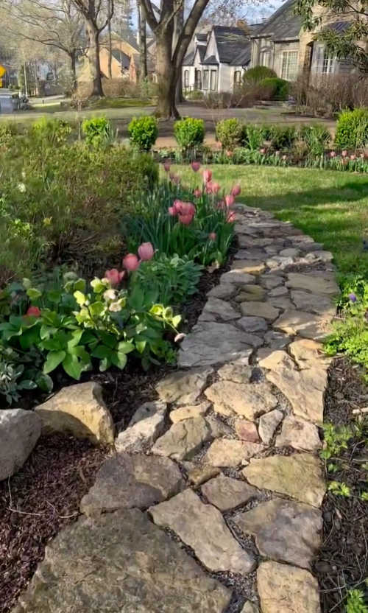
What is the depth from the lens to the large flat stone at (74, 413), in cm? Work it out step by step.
Edge pixels: (35, 410), (109, 410)
Real span across the line of sight ~ 30.8 cm
Span in the image = 109 - 35 = 74 px
Focal length ~ 540 px
Depth = focal length * real span / span in the image = 540 * 30.8 / 74 = 224.8 cm
